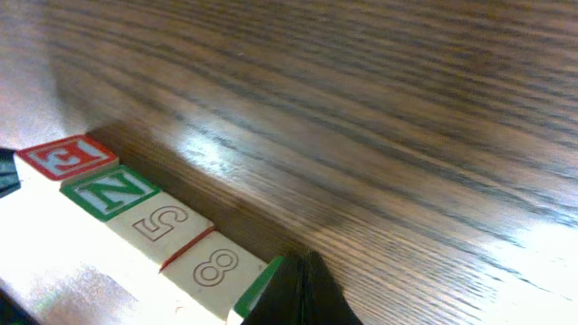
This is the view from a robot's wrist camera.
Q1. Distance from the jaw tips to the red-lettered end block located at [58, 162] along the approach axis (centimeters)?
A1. Roughly 4.6cm.

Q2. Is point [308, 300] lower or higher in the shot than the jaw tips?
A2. In the shot, point [308, 300] appears lower than the jaw tips.

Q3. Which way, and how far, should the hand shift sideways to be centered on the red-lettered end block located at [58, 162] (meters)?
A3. 0.106m left, roughly.

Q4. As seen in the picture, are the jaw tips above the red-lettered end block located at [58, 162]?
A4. No.

